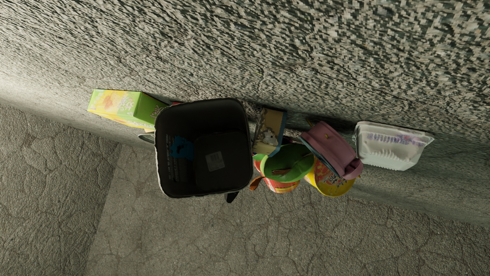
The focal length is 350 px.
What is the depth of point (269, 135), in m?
0.77
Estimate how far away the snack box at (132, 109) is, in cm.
99.4
